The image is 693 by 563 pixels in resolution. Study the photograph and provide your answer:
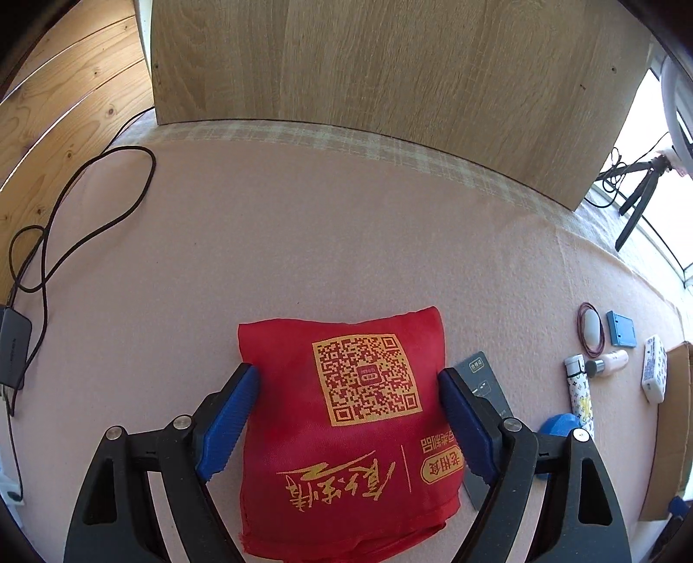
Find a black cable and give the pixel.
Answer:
[87,208]

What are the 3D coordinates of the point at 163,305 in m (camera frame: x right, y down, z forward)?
(-0.113, 0.006, 0.135)

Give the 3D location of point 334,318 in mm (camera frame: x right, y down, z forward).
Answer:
(-8, 13, 146)

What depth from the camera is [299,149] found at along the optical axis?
0.682ft

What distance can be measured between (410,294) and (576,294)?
0.585 ft

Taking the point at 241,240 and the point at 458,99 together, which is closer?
the point at 241,240

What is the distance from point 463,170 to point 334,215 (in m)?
0.151

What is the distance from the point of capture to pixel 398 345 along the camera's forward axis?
11.3 centimetres

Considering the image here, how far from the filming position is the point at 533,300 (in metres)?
0.170

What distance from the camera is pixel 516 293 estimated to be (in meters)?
0.170

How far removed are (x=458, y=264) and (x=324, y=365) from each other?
0.121m

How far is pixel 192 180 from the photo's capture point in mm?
181

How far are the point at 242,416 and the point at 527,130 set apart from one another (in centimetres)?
32.9

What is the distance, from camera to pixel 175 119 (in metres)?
0.216

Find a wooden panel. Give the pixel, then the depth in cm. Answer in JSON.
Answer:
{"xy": [381, 87], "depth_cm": 19.0}

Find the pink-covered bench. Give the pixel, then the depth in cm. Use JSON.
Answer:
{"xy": [303, 243], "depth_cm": 16.5}

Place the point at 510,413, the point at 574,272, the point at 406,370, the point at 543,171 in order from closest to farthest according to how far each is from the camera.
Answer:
1. the point at 406,370
2. the point at 510,413
3. the point at 574,272
4. the point at 543,171

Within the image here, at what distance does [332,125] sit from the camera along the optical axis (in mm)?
230

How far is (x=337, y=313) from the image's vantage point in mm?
147
